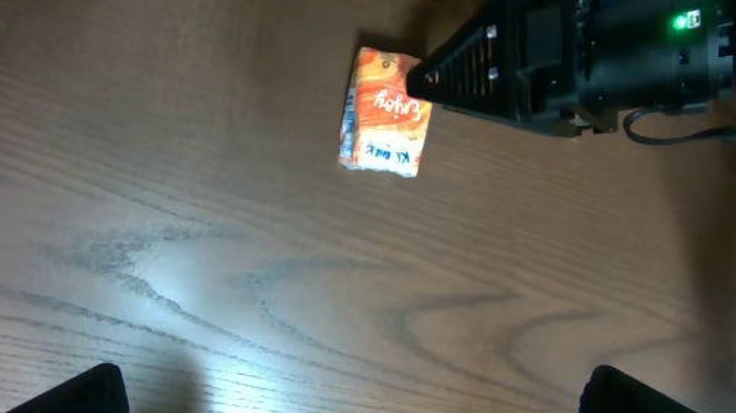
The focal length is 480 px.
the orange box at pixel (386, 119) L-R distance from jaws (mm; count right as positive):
21
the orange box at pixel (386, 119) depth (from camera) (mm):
297
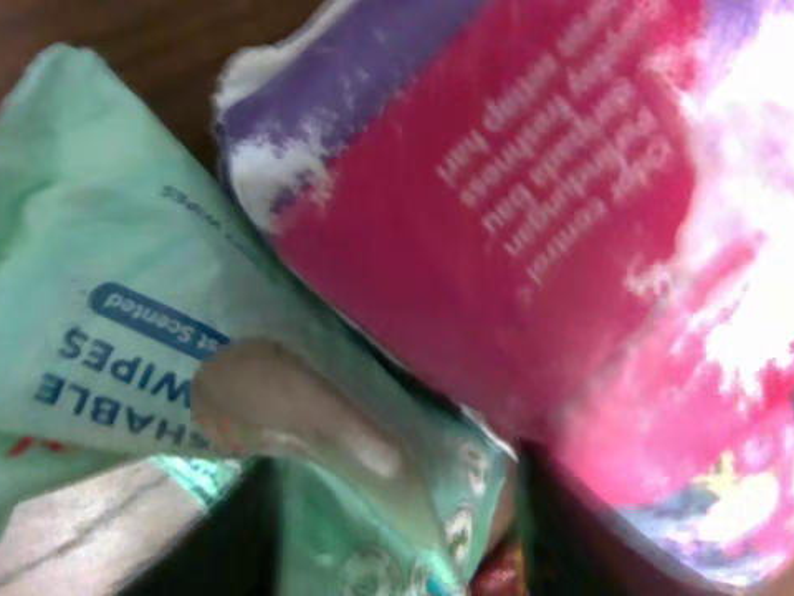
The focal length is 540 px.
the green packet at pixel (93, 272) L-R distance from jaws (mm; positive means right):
-42
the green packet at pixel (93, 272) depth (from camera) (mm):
77
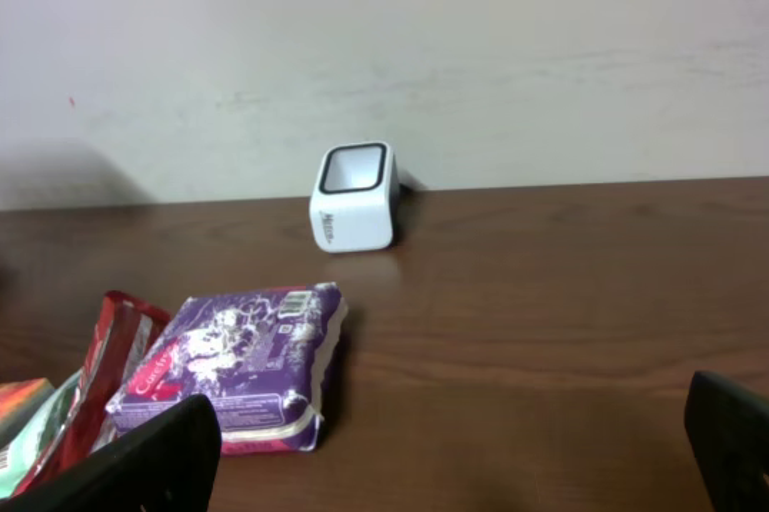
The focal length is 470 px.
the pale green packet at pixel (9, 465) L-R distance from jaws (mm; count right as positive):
-260
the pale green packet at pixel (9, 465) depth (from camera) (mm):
278
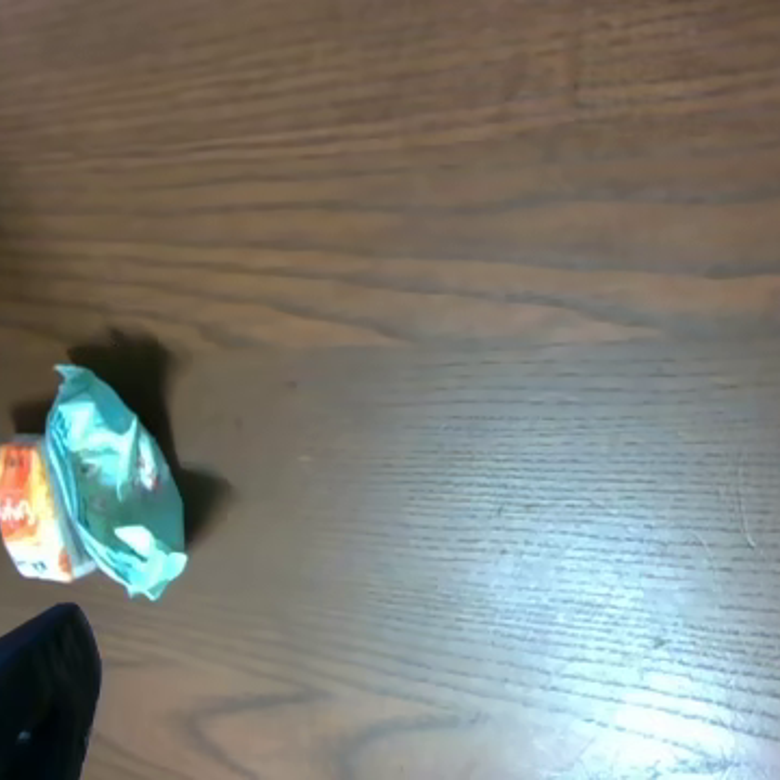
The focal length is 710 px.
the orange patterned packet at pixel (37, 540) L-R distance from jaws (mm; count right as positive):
-200
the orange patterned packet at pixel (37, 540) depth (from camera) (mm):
355
